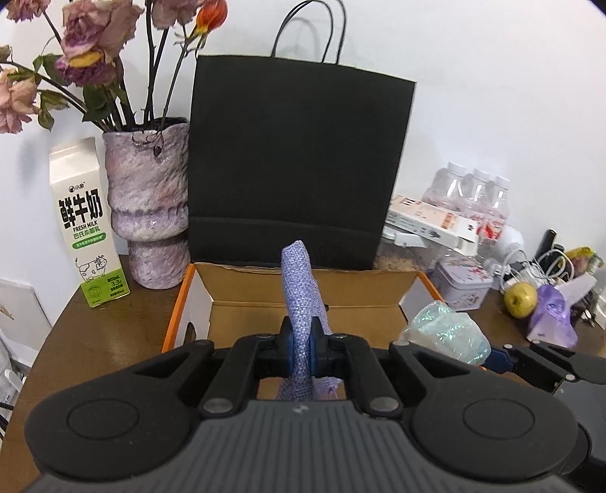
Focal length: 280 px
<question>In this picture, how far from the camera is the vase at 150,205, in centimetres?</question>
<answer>30.9 cm.</answer>
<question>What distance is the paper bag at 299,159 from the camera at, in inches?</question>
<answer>12.3 in.</answer>
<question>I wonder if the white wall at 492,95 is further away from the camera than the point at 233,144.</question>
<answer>Yep.</answer>
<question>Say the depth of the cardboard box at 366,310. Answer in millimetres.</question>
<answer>417 mm.</answer>
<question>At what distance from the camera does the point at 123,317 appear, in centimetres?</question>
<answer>33.4 cm.</answer>
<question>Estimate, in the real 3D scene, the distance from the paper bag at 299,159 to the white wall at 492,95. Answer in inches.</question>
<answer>15.5 in.</answer>
